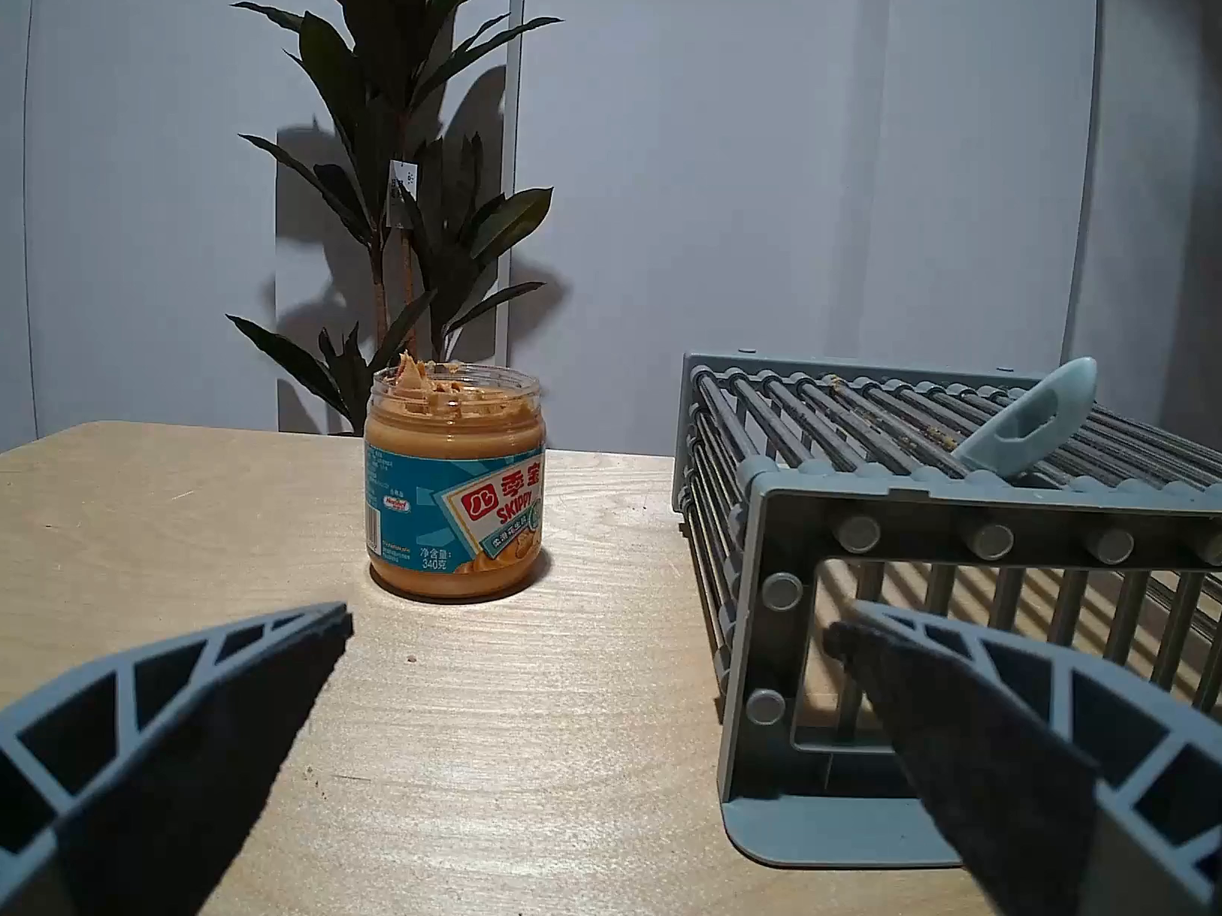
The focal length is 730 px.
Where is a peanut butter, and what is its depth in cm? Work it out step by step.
Location: (452, 462)
Endpoints: (366, 474), (542, 481)
Size in pixels = sqrt((542 - 366)**2 + (481 - 474)**2) = 176 px
Actual size ~ 7.0 cm
Distance from the camera = focal length * actual size / size in pixels = 730 * 7.0 / 176 = 29.0 cm
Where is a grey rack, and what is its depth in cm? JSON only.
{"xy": [1167, 560], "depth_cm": 17.1}
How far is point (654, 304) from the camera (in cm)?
177.5
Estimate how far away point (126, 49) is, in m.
1.62
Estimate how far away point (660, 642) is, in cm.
27.0
